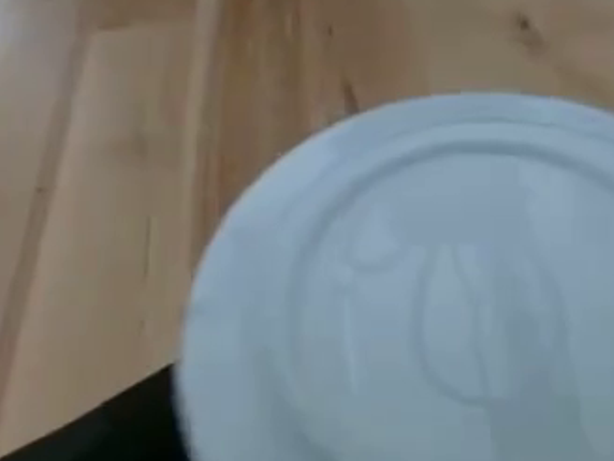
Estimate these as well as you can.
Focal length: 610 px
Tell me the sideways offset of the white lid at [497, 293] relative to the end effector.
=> 0.1 inches to the right
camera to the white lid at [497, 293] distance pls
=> approximately 2.5 inches
